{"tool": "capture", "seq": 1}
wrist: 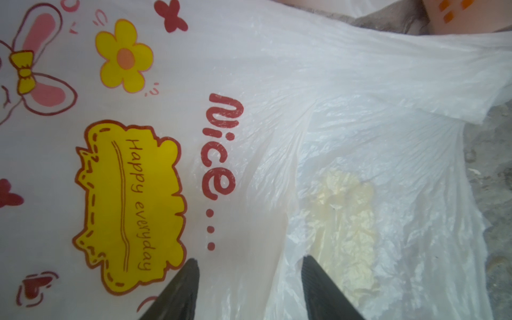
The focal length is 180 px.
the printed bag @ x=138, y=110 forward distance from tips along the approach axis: 7.4cm
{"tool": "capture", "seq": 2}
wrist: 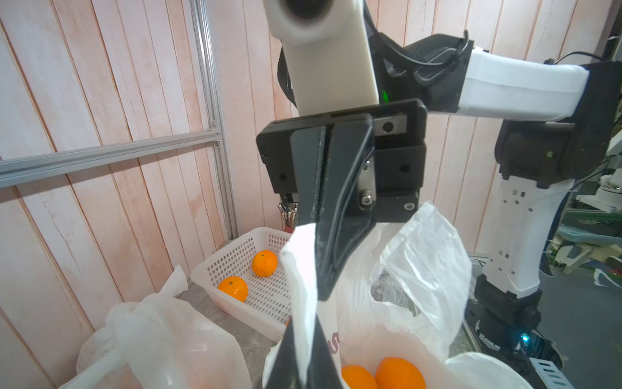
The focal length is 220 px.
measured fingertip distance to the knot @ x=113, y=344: 32.7cm
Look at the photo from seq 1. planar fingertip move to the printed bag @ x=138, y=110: 8.5cm to the left; 6.1cm up
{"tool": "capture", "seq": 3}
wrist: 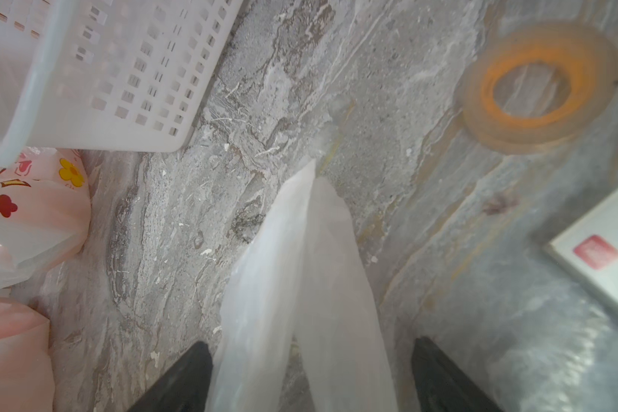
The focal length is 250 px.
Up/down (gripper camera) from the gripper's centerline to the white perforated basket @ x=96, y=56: up
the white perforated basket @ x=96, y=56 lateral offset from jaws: 12.1cm to the left
